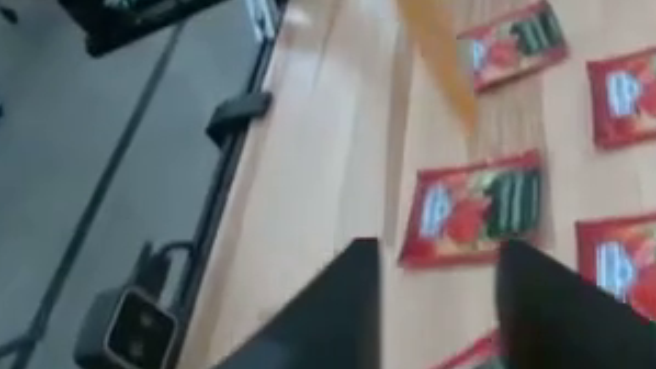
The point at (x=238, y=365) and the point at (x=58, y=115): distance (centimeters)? 327.7 centimetres
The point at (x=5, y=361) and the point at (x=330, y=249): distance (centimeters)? 198.7 centimetres
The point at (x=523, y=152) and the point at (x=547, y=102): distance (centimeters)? 3.8 centimetres
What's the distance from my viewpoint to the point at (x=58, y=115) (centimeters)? 312.2 centimetres
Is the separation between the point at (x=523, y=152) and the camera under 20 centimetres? No
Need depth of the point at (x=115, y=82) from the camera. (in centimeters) 303.4 centimetres
